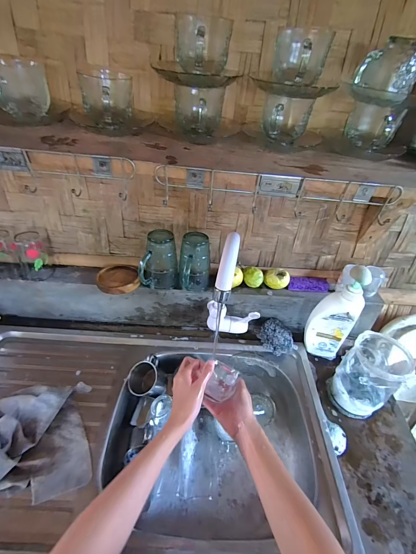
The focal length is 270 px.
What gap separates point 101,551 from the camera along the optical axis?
292 millimetres

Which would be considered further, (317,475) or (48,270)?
(48,270)

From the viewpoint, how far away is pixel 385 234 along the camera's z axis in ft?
2.095

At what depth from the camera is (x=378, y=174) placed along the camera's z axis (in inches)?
16.71

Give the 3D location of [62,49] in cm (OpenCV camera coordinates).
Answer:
(-25.0, -39.0, 47.0)

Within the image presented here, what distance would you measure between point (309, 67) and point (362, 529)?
70.1 centimetres

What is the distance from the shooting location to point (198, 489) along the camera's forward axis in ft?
1.722

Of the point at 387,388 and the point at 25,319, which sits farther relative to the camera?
the point at 25,319

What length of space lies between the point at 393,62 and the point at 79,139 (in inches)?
18.82

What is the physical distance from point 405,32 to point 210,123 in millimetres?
359

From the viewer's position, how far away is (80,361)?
62.2cm

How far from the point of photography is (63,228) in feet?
2.169

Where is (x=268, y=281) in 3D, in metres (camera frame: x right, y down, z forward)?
(0.143, 0.011, 0.643)

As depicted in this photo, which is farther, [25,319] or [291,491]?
[25,319]

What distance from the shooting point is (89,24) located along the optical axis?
1.499ft

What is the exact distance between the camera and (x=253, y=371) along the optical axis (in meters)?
0.669

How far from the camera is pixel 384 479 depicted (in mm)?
474

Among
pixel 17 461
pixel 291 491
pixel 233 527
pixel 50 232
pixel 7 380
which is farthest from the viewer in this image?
pixel 50 232

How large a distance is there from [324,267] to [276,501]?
496mm

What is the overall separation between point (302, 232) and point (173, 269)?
12.47 inches

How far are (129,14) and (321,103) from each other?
0.363m

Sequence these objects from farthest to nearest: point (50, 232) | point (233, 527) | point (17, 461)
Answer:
1. point (50, 232)
2. point (233, 527)
3. point (17, 461)

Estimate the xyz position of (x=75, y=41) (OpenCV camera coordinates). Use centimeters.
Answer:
(-22.5, -40.1, 46.6)
